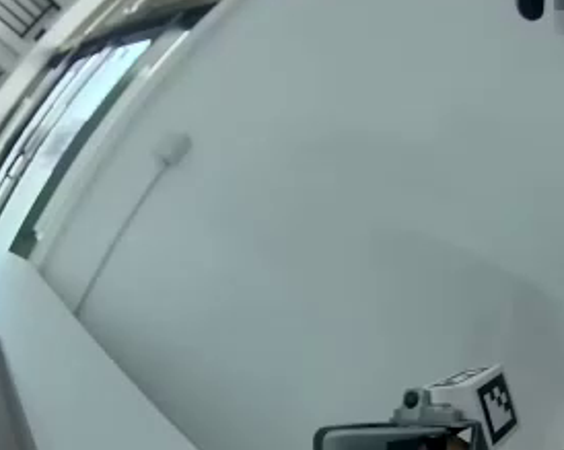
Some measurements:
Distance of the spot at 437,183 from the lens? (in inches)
It's 23.4 inches away.
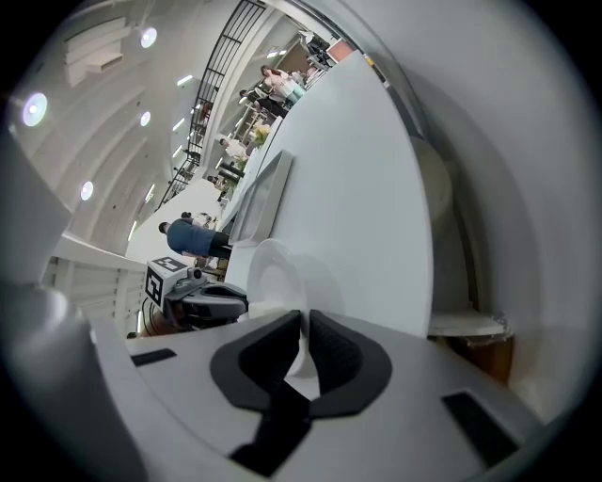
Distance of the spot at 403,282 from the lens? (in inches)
It's 3.4 inches away.
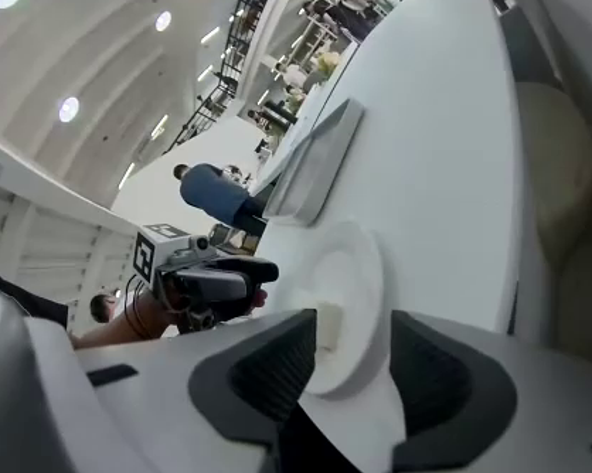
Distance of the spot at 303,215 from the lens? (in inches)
It's 11.9 inches away.
